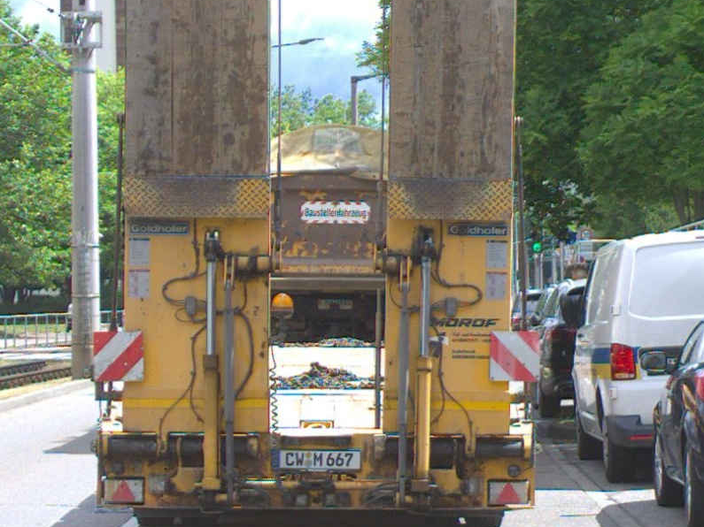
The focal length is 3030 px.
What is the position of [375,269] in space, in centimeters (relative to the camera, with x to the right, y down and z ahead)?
(22, 5, 2807)

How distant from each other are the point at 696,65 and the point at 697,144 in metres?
0.71

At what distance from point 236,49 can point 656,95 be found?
11463 millimetres

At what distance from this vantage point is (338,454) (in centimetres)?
1714

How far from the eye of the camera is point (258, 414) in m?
17.1

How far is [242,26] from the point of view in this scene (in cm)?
1694

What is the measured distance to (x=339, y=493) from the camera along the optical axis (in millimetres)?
17063

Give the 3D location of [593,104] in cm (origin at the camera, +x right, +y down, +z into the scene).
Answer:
(236, -154, 2959)

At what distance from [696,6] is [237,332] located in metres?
13.3

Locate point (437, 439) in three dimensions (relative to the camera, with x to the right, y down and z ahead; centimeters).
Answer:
(48, 99, 1706)

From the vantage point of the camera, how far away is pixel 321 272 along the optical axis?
1105 inches

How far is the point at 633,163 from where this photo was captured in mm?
28181

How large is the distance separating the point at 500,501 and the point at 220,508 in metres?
1.60

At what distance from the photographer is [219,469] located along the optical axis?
56.3 ft

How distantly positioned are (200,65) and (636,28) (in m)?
12.8

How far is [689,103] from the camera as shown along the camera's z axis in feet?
90.3

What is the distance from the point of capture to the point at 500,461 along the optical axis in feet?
56.0

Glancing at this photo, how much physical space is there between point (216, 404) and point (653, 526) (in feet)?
12.7
